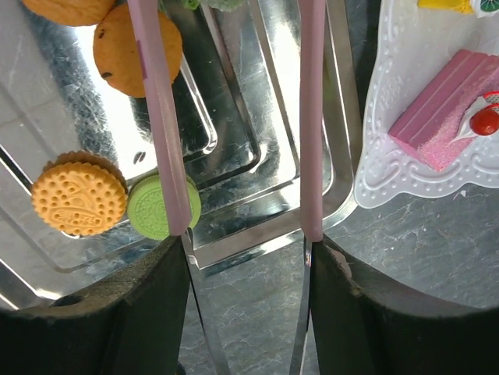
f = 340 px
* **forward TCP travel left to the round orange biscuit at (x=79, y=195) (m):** 0.035
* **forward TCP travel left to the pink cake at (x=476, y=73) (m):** 0.085
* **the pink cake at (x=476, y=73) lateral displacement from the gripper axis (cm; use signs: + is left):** -12.7
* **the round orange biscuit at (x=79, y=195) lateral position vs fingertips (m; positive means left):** 0.092
